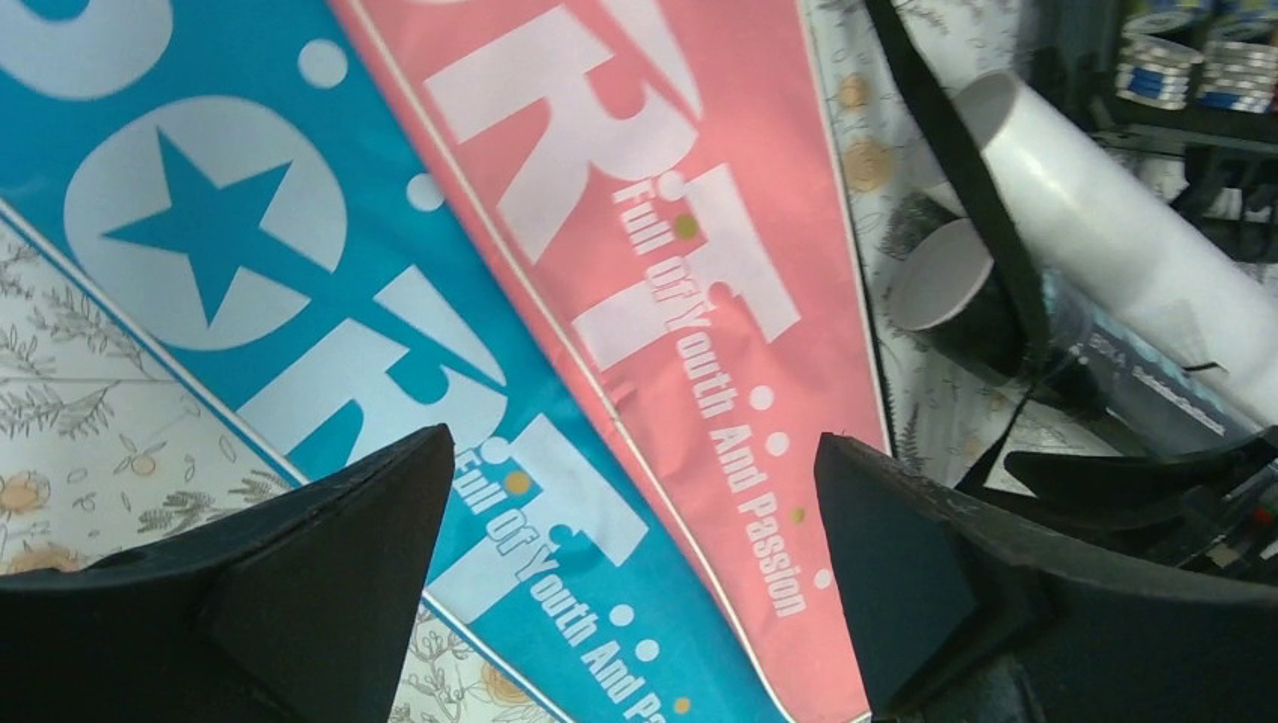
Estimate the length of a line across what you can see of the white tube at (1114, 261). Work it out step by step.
True span ≈ 6.0 cm
Edges: (1087, 294), (1164, 203)
Apparent span = √((1164 - 1087)² + (294 - 203)²) = 119 px
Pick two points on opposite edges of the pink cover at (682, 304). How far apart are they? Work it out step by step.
True span ≈ 16.0 cm
Edges: (565, 376), (844, 206)
Apparent span = √((844 - 565)² + (376 - 206)²) = 327 px
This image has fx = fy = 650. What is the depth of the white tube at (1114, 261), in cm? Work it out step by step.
Distance from the camera = focal length × true span / apparent span = 650 × 6.0 / 119 = 32.8 cm
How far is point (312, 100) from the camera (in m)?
0.26
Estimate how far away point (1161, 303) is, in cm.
34.4
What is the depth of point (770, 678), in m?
0.34
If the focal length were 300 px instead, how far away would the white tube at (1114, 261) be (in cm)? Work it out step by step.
Distance from the camera = focal length × true span / apparent span = 300 × 6.0 / 119 = 15.1 cm
